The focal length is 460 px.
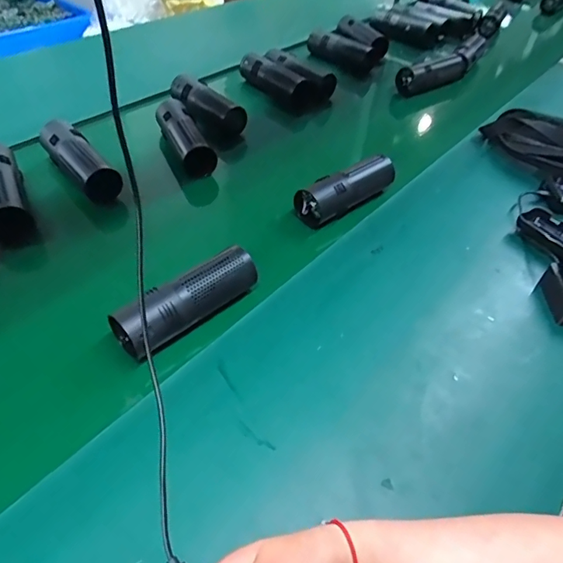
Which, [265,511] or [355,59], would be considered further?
[355,59]

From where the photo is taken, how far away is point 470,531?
1.055ft

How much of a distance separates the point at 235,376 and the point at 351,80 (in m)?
0.903

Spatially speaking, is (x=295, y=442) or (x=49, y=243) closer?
(x=295, y=442)

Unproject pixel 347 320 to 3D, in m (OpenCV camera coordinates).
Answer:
(0.075, 0.045, 0.519)

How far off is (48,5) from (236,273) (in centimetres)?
208.2

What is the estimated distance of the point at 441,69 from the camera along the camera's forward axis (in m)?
1.030

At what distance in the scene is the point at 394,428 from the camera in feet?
1.426

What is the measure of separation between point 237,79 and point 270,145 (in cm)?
16.0

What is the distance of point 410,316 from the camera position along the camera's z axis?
53.1 centimetres

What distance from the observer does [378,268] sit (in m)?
0.574

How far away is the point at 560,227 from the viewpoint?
66.2 cm

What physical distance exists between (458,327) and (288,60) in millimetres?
722

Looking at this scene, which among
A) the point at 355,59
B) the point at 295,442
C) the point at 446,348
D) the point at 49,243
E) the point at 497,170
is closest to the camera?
the point at 295,442

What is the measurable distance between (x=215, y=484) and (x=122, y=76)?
2.311 m

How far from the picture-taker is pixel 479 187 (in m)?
0.726

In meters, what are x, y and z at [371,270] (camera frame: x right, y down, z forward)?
(0.113, -0.014, 0.571)

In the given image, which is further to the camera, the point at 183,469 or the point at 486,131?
the point at 486,131

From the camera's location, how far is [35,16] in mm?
1863

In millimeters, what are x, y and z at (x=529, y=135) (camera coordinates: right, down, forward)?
(444, -261, 816)

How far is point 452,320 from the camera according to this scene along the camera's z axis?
0.536 meters

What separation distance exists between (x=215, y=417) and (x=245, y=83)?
0.802 m

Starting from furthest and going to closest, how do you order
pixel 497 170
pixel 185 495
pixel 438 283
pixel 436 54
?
pixel 436 54, pixel 497 170, pixel 438 283, pixel 185 495
